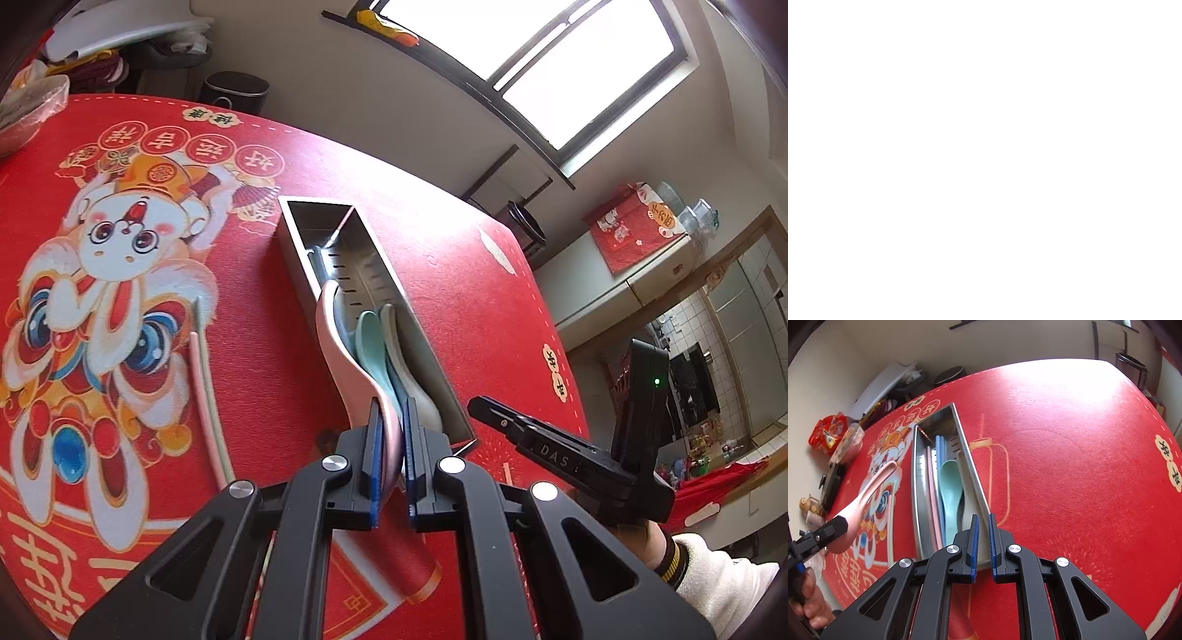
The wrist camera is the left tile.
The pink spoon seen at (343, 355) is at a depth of 5.3in.
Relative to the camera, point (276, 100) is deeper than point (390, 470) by 29.6in.
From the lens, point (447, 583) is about 7.9in away.
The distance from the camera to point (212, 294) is 8.7in.
